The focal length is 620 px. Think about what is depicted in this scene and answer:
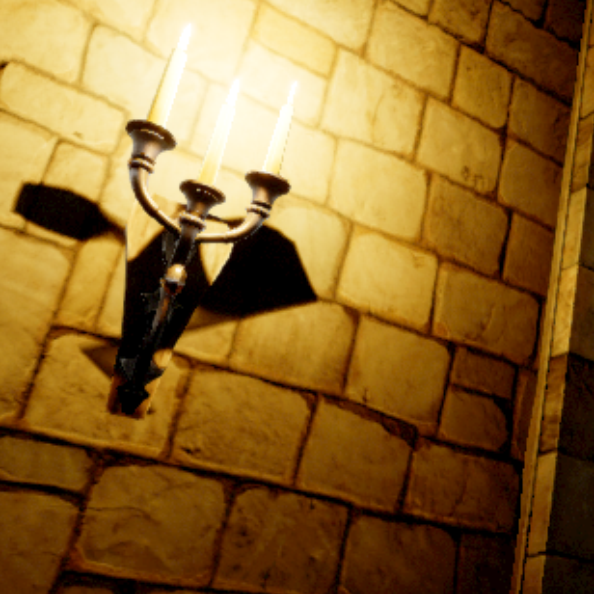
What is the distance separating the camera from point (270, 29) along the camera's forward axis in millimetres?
2119

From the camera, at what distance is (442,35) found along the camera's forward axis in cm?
240

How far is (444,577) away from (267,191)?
135 centimetres

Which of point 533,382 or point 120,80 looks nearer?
point 120,80

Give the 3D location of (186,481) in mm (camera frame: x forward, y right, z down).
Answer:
(1740, -298, 513)

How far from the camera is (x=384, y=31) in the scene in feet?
7.54

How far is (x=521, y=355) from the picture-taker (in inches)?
88.7

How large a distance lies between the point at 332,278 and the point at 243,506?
0.75m

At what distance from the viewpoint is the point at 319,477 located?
1.87 metres

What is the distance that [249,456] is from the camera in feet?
5.95

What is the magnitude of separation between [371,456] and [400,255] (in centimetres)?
69

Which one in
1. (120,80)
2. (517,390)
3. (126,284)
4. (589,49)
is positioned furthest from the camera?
(589,49)

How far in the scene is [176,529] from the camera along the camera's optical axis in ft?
5.60

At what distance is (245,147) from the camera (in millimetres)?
2003

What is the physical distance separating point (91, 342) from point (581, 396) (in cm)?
169

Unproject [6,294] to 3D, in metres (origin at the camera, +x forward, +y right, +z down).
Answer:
(1.68, -0.73, 0.00)

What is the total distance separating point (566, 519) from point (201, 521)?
126cm

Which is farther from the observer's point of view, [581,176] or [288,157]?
[581,176]

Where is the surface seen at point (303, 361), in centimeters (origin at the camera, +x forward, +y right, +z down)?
(193, 3, 20)

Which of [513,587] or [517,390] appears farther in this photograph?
[517,390]

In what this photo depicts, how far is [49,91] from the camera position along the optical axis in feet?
5.96

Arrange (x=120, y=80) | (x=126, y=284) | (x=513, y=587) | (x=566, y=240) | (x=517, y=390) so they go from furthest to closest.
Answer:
(x=566, y=240), (x=517, y=390), (x=513, y=587), (x=120, y=80), (x=126, y=284)

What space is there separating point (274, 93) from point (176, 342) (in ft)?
2.93
